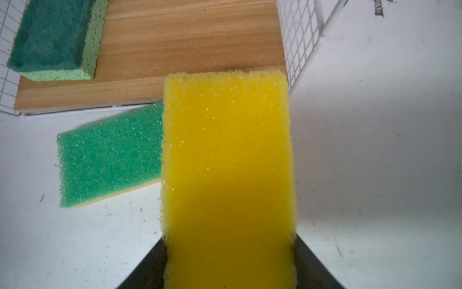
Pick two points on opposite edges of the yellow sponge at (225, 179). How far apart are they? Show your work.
Real size ≈ 6.5 cm
Edge pixels: (163, 180), (294, 179)
Size in pixels = √((294 − 163)² + (180 − 179)²) = 131 px
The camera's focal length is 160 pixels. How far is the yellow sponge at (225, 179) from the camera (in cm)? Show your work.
Distance = focal length × real size ÷ size in pixels = 160 × 6.5 ÷ 131 = 7.9 cm
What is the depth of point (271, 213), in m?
0.077
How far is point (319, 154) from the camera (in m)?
0.164
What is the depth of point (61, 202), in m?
0.146
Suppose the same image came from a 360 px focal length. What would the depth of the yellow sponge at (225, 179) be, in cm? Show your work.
Distance = focal length × real size ÷ size in pixels = 360 × 6.5 ÷ 131 = 17.9 cm
